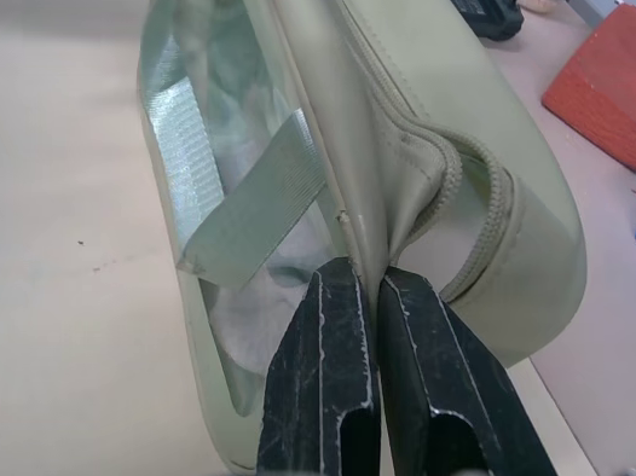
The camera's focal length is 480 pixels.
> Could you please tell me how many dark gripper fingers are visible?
There are two dark gripper fingers visible.
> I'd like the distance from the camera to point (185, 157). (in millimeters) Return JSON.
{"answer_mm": 209}
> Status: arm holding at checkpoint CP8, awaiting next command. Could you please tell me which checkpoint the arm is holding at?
The arm is holding at checkpoint CP8.
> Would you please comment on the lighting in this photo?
The scene is brightly lit, and the pale surface on the left looks somewhat washed out.
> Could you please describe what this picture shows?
A gripper with two dark, scuffed fingers is holding a pale green zippered pouch with a strap over a light surface, with a red item and a black object near the upper right.
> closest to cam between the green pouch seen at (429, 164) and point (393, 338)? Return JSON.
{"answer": "point (393, 338)"}
